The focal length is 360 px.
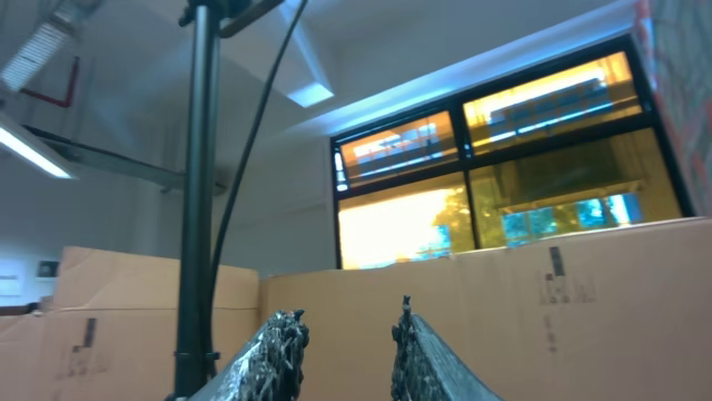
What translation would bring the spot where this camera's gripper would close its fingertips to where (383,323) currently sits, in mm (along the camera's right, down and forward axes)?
(86, 314, 917)

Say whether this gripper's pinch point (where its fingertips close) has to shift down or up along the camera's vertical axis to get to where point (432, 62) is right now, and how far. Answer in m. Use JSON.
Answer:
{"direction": "up", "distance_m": 0.984}

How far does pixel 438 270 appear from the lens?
96.4 cm

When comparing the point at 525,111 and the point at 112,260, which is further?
the point at 525,111

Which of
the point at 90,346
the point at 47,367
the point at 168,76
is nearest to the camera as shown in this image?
the point at 47,367

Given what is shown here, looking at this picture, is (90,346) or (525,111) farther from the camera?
(525,111)

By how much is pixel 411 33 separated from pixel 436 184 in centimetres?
115.5

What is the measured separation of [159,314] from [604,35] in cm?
284.8

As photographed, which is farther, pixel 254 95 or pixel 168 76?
pixel 254 95

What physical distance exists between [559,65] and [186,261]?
9.598 ft

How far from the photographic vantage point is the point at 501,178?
268.9 cm

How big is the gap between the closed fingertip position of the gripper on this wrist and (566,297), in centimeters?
86.4

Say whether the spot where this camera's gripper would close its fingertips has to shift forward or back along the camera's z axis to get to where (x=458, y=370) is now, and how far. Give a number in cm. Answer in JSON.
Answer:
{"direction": "back", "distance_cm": 3.1}

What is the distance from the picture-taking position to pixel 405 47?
8.674ft

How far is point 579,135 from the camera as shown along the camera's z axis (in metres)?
2.434

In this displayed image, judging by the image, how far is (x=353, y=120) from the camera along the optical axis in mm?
3136

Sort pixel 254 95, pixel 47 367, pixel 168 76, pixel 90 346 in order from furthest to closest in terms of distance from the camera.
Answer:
pixel 254 95 > pixel 168 76 > pixel 90 346 > pixel 47 367

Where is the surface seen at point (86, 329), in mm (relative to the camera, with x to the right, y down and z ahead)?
(-625, 305, 838)

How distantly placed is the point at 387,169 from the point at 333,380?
7.485 ft

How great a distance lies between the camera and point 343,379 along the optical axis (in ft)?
3.400

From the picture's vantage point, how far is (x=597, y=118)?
2.406 metres

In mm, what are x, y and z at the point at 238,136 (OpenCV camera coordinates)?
(-1113, -609, 3518)

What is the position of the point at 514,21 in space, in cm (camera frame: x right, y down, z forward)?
(101.9, -111.5, 225.7)

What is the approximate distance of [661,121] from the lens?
2187 mm

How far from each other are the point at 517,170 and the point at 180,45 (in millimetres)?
2661

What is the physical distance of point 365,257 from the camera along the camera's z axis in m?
3.134

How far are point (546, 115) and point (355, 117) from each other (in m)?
1.466
